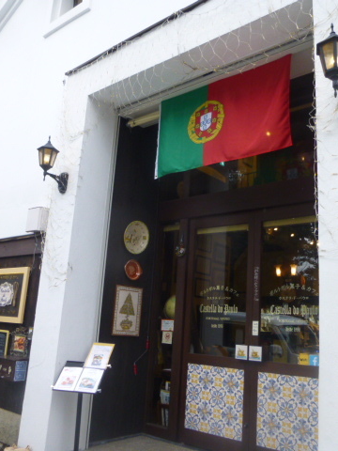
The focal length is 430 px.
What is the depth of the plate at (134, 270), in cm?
504.7
